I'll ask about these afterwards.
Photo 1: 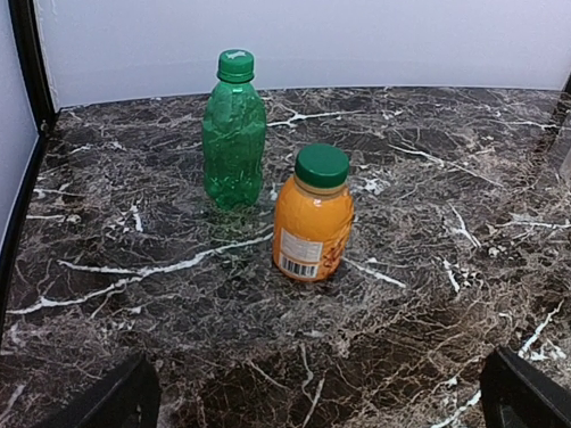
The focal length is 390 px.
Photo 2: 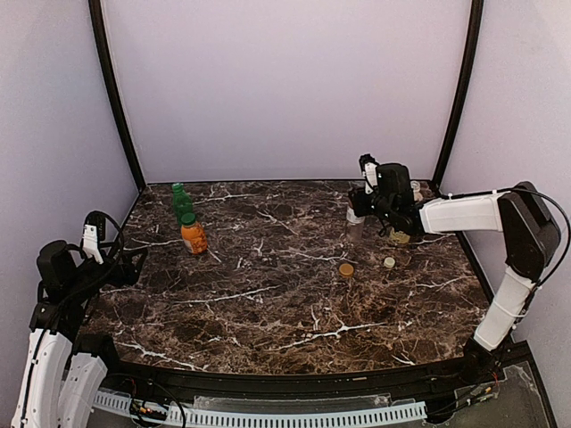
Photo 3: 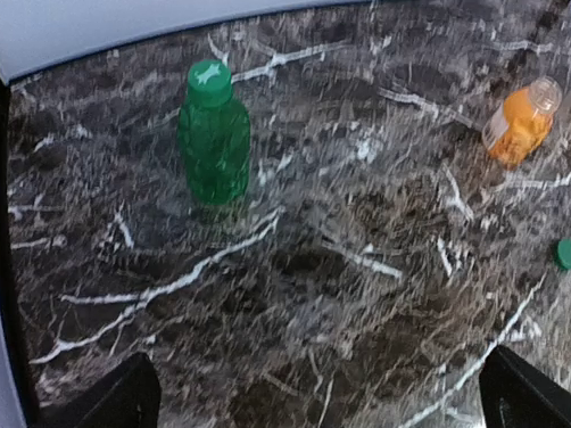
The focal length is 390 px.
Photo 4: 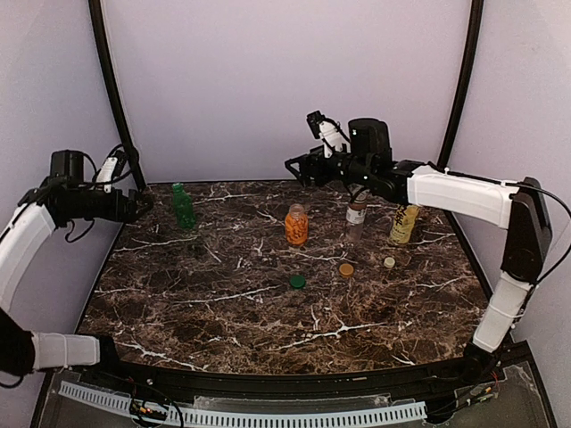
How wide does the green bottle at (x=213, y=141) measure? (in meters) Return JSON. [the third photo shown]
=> {"value_m": 0.057}
